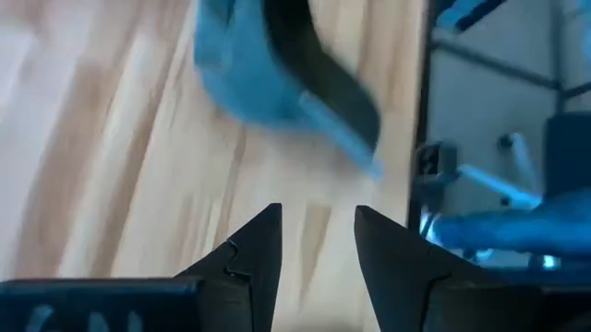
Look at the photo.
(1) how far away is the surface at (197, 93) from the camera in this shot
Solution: Somewhere near 33.5 cm.
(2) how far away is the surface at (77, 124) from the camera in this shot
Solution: Somewhere near 29.8 cm.
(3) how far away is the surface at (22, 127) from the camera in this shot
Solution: Somewhere near 28.5 cm.
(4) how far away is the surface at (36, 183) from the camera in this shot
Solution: Somewhere near 28.1 cm.
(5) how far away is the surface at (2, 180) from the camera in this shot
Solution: Somewhere near 27.5 cm.
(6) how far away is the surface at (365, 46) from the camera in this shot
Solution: Somewhere near 40.6 cm.
